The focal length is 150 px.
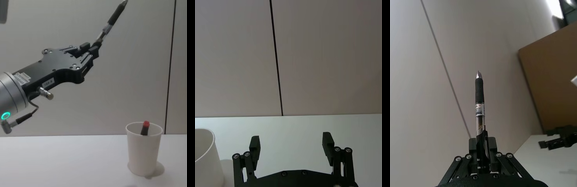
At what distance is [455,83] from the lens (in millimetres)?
600

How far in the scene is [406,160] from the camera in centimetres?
42.0

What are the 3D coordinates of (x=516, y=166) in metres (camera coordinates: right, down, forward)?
(0.030, 0.068, 0.144)

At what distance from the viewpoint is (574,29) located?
2.576 ft

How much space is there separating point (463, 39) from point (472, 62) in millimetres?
109

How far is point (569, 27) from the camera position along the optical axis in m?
0.80

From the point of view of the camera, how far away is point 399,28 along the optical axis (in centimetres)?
47.5

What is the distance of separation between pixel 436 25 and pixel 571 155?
0.74 meters

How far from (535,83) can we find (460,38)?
1.814 ft

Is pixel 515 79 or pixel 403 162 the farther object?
pixel 515 79

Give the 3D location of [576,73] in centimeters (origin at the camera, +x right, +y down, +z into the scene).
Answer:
(48.9, -10.4, 82.3)

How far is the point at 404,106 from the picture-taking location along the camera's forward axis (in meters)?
0.45

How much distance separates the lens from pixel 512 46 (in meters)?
0.97

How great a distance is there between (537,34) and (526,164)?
1.08 m

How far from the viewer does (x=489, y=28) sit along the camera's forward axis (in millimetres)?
833

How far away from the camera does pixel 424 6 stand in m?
0.55

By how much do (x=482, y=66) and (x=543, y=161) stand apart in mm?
485

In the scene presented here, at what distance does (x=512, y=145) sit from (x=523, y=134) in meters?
0.12

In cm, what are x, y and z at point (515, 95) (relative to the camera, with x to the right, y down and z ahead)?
(18.2, 1.0, 88.7)

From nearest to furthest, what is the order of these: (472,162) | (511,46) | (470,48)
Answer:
(472,162)
(470,48)
(511,46)

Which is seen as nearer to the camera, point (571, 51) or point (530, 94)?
point (571, 51)

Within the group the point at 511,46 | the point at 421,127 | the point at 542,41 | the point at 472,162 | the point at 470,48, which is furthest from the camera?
the point at 511,46

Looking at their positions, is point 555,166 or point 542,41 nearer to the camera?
point 555,166
